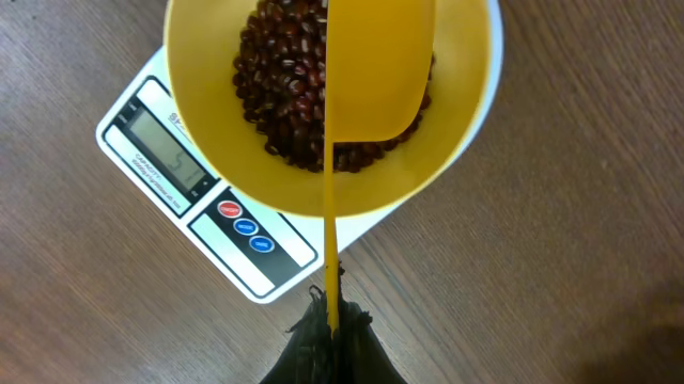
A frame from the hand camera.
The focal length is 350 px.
Quick sanity check: is the scale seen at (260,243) closer than 30 cm to the end effector tips?
yes

Aligning with the pale yellow round bowl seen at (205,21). Lateral correction? Vertical correction, in cm?
Adjust 5.6 cm to the left and 7.6 cm up.

How much more must the gripper move forward for its fingers to be level with the pale yellow round bowl, in cm?
The pale yellow round bowl is 8.7 cm ahead.

